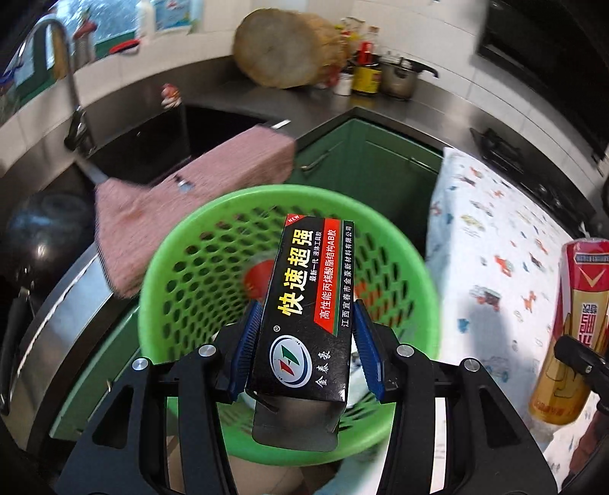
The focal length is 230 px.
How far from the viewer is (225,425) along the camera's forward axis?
126 mm

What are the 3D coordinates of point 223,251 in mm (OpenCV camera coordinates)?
(-101, 7, 274)

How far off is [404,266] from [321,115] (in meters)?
0.457

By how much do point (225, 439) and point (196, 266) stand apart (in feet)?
0.602

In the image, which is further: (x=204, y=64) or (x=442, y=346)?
(x=204, y=64)

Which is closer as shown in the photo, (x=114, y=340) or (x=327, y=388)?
(x=327, y=388)

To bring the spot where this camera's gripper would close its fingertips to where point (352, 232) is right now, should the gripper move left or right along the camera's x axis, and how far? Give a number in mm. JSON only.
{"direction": "right", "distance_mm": 28}

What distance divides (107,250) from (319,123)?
1.566ft

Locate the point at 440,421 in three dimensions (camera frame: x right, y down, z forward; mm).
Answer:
(112, 147, 130)

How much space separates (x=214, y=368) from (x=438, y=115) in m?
1.131

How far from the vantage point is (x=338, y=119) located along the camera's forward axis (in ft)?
1.818

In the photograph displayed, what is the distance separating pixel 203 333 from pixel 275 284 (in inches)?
8.18

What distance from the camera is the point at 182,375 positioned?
0.061 metres

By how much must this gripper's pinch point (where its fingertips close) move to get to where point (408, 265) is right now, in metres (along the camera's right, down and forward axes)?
(0.103, -0.015, 0.090)

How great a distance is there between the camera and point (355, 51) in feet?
2.026

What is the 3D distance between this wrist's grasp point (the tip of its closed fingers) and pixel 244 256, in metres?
0.194

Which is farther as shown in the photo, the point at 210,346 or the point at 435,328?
the point at 435,328

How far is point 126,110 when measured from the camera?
0.424 meters

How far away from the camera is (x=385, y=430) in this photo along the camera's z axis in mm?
119

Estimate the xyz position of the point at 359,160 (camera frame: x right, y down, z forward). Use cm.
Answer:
(18.2, -29.1, 75.3)

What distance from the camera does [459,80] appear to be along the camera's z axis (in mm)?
710

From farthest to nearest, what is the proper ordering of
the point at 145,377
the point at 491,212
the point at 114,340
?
the point at 491,212
the point at 114,340
the point at 145,377

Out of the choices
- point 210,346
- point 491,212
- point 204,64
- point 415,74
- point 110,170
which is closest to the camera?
point 210,346

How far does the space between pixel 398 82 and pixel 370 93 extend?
0.517ft

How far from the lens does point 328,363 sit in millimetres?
94

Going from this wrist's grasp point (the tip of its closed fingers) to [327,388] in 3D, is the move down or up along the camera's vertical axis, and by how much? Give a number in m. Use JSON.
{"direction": "down", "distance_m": 0.026}

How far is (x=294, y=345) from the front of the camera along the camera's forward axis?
0.097 meters
